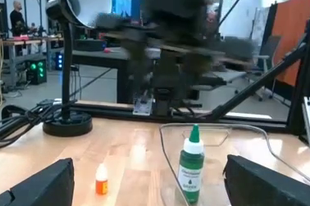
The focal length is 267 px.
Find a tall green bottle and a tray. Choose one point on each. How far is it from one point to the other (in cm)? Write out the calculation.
Tall green bottle: at (191, 168), depth ≈ 39.2 cm
Tray: at (212, 189), depth ≈ 45.1 cm
Offset in the image plane ≈ 7.2 cm
Depth offset = 45.1 − 39.2 = 5.9 cm
Distance = √(offset in the image plane² + depth offset²) = √(7.2² + 5.9²) = 9.3 cm
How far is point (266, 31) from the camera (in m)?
4.29
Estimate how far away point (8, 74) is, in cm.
459.5
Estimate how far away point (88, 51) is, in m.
1.31
